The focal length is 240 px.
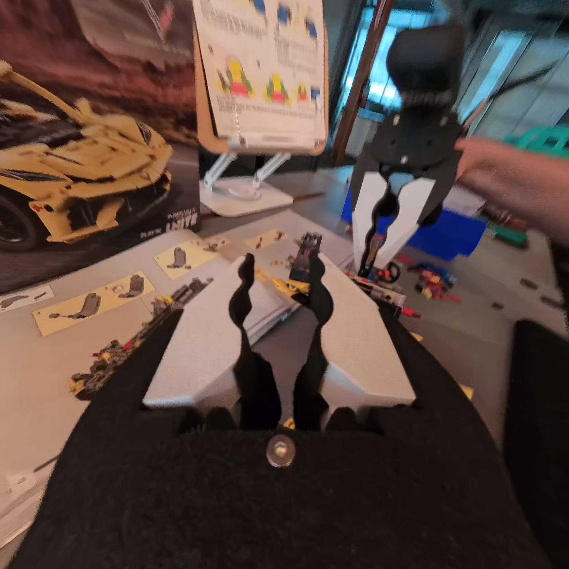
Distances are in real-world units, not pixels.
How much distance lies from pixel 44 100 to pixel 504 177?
0.468 metres

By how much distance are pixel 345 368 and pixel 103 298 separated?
0.282m

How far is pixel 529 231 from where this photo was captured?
91.7 cm

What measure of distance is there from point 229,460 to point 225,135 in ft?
1.388

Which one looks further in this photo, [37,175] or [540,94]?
[540,94]

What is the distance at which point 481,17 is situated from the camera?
4.569 m

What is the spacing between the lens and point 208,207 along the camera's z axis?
0.478 meters

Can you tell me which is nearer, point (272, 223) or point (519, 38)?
point (272, 223)

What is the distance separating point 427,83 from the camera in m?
0.170

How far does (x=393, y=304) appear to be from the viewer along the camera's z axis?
0.192 meters

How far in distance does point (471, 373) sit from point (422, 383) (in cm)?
31.1

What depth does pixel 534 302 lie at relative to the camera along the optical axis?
0.477 meters

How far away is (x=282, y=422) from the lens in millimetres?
207

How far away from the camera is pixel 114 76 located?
0.738 ft

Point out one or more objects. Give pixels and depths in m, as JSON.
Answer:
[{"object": "blue bin", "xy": [446, 234], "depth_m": 0.500}, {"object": "chassis", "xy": [383, 294], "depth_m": 0.197}, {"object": "open instruction booklet", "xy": [101, 305], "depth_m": 0.250}, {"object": "tablet stand", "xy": [246, 200], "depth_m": 0.538}]

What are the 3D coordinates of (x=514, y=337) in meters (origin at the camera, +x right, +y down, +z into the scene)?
(0.354, 0.081, 0.368)

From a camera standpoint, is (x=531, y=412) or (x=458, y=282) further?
(x=458, y=282)

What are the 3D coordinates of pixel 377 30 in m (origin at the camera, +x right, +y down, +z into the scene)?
(1.313, -3.574, 3.353)
